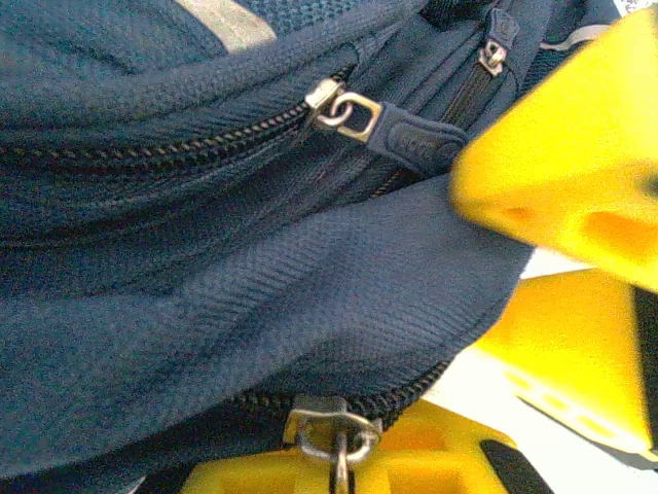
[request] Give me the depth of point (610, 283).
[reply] About 5in
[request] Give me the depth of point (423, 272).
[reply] About 3in
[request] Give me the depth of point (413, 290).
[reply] About 3in
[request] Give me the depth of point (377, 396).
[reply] About 3in
